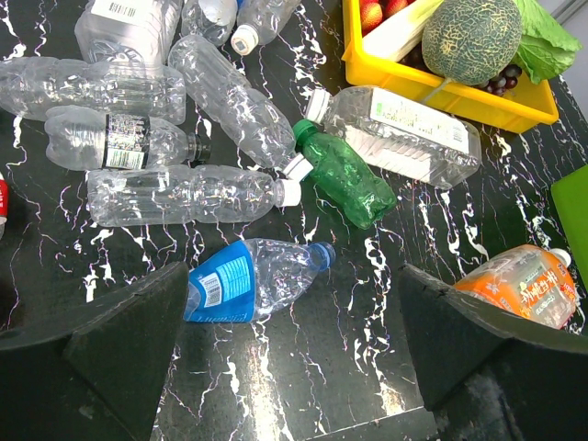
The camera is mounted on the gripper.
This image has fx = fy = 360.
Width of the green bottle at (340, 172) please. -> A grasp on the green bottle at (340, 172) requires a jaw opening of about 0.059 metres.
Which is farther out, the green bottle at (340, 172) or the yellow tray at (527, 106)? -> Of the green bottle at (340, 172) and the yellow tray at (527, 106), the one with the larger depth is the yellow tray.
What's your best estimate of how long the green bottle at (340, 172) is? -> The overall length of the green bottle at (340, 172) works out to 0.160 metres.
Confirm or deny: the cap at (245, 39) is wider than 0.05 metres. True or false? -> False.
